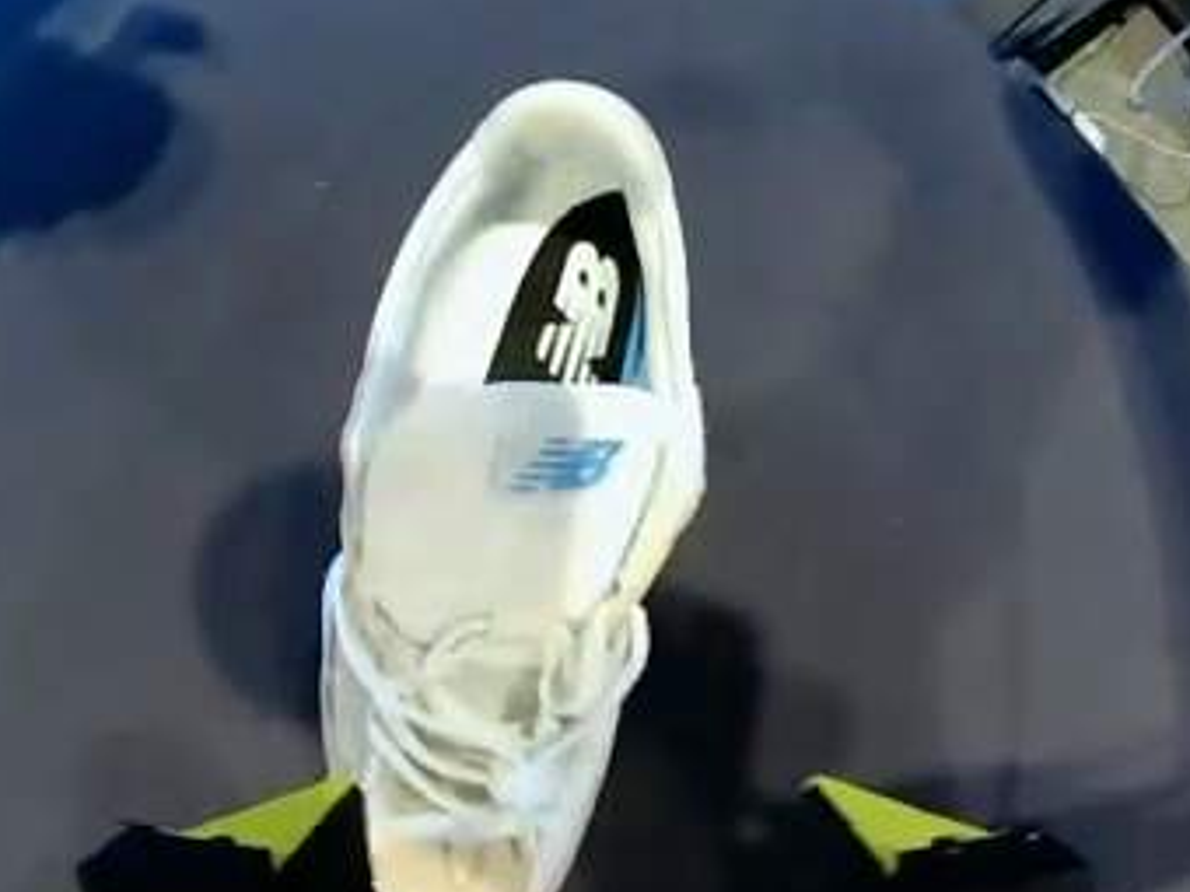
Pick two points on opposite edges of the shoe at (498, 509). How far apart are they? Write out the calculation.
Real size ~ 9.3 cm
Opposite edges: (345, 470), (667, 554)
Size in pixels = sqrt((667 - 345)**2 + (554 - 470)**2) = 333 px
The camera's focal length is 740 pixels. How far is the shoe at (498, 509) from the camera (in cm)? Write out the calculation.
Depth = focal length * real size / size in pixels = 740 * 9.3 / 333 = 20.7 cm
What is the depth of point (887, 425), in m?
0.307
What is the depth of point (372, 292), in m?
0.282
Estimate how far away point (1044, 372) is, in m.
0.321
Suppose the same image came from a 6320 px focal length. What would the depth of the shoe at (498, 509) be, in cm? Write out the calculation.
Depth = focal length * real size / size in pixels = 6320 * 9.3 / 333 = 176.5 cm
